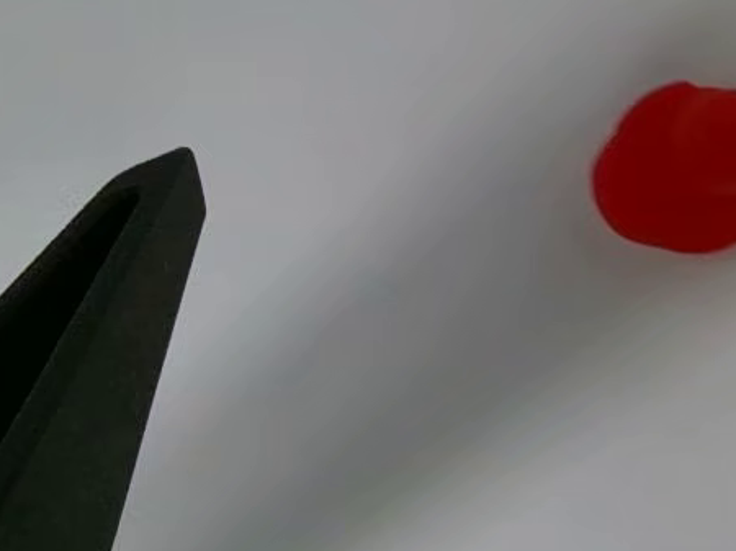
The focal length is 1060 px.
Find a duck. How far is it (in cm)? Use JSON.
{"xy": [691, 169], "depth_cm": 29.8}
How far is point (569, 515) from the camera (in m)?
0.296
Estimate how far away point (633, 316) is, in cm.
30.7
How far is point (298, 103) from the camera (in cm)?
32.5
